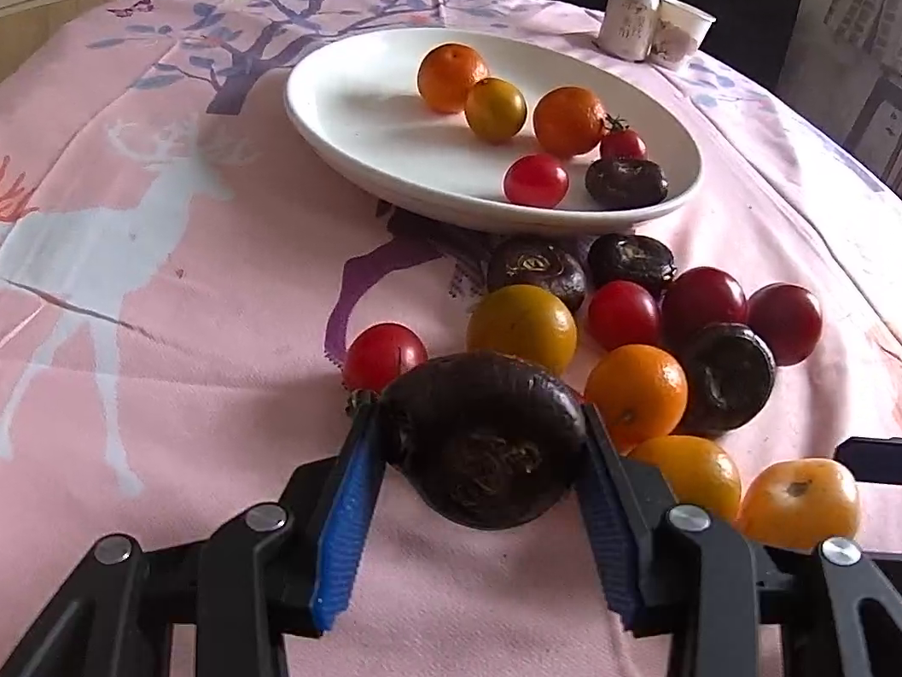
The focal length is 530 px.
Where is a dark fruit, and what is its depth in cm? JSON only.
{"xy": [485, 434], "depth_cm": 10.3}
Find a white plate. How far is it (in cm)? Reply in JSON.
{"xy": [352, 99], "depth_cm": 31.6}
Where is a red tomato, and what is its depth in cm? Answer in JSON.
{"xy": [783, 311], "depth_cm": 20.5}
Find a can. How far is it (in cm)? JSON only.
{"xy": [632, 10], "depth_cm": 53.8}
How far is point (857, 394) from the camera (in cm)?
21.0
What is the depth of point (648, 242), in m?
0.24
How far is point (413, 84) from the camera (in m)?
0.36
